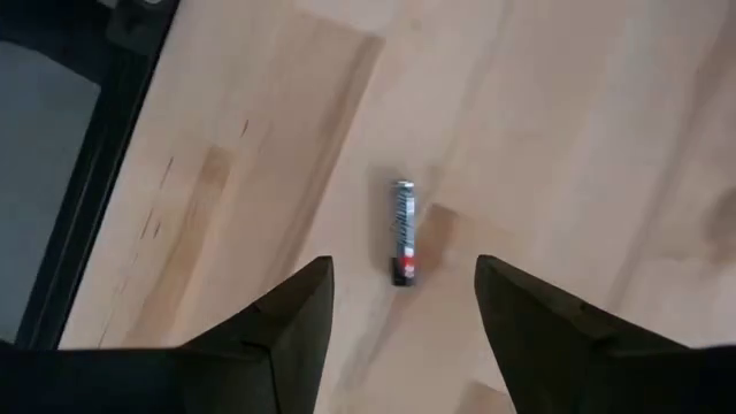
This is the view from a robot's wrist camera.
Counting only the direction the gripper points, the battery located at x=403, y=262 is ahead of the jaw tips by 42 millimeters.
